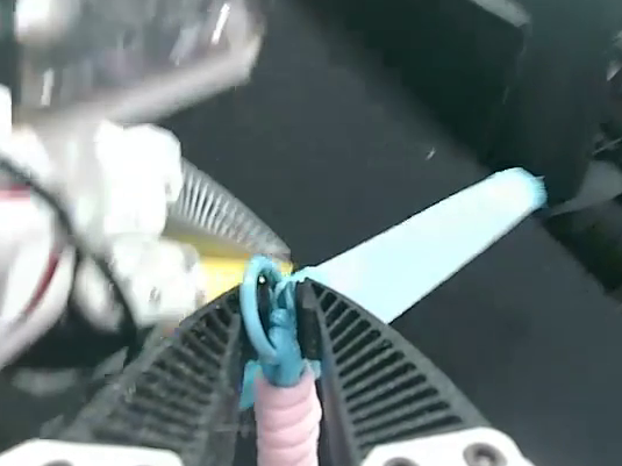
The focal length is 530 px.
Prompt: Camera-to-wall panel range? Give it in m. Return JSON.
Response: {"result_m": null}

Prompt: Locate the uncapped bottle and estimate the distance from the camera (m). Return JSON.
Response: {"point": null, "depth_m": null}

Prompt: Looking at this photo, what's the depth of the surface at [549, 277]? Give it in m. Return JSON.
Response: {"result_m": 0.415}

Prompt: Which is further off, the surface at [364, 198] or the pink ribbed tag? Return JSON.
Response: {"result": "surface at [364, 198]"}

